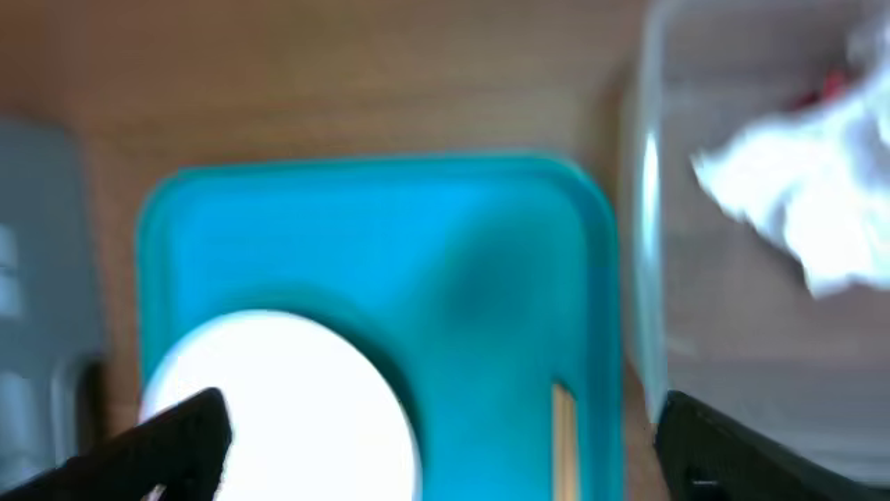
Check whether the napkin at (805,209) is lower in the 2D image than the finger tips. no
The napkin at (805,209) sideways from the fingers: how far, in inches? right: 7.3 in
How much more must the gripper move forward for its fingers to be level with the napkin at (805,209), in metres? around 0.145 m
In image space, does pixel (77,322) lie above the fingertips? yes
